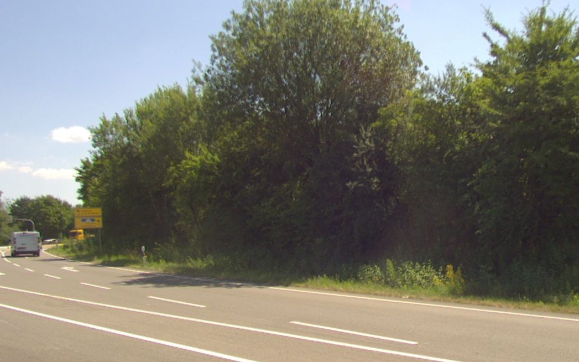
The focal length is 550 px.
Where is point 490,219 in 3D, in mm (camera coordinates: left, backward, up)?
(-5852, -15546, -1077)

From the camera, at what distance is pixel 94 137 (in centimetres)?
4343

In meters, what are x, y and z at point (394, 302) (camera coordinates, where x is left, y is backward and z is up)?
(-2.47, -12.61, -2.76)

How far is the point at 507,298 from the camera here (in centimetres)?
1283

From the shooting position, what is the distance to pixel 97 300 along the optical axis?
14555 mm

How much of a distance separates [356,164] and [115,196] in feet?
99.6

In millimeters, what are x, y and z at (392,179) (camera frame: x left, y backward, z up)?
(-4073, -21611, 68)

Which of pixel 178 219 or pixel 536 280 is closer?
pixel 536 280

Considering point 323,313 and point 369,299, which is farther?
point 369,299

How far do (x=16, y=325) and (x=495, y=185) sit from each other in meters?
12.5

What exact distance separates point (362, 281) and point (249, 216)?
12.9m

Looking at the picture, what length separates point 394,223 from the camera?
20254 millimetres

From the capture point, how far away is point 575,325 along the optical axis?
8782mm

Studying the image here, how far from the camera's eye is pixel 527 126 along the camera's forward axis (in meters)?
14.8

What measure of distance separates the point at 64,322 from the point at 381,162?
1367cm

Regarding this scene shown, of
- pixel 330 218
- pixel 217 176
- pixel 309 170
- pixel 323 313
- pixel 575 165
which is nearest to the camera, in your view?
pixel 323 313

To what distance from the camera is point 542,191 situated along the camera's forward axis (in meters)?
17.0

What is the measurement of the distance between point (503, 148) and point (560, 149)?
1.63 m

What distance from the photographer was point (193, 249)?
1408 inches

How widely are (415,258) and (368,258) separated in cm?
202

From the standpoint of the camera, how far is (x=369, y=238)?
66.6 ft

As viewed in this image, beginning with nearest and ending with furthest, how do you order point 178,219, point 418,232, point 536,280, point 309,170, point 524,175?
point 536,280 → point 524,175 → point 418,232 → point 309,170 → point 178,219
